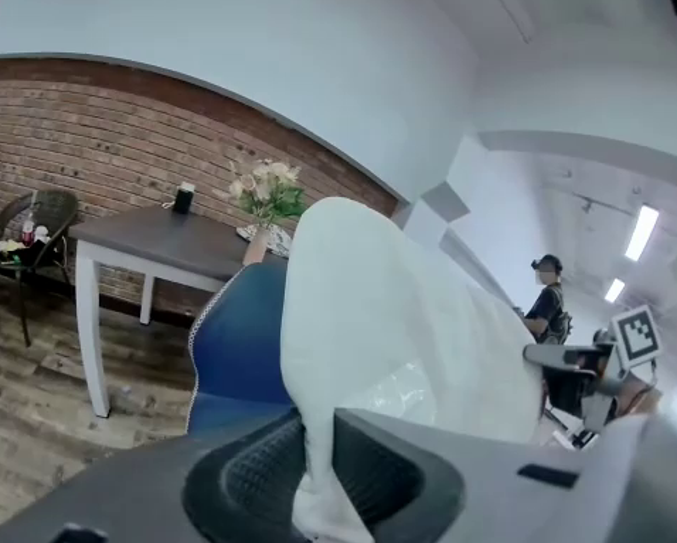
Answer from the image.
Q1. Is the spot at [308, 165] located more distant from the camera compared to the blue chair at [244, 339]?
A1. yes

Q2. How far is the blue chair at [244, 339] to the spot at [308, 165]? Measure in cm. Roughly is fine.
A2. The spot at [308, 165] lies at a distance from the blue chair at [244, 339] of about 114 cm.

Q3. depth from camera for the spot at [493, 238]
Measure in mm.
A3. The depth of the spot at [493, 238] is 2075 mm.

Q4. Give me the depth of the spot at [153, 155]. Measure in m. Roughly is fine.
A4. The camera is separated from the spot at [153, 155] by 0.84 m.

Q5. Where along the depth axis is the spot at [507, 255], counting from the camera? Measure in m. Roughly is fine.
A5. In this image, the depth of the spot at [507, 255] is roughly 2.33 m.

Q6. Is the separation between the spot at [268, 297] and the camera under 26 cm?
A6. no

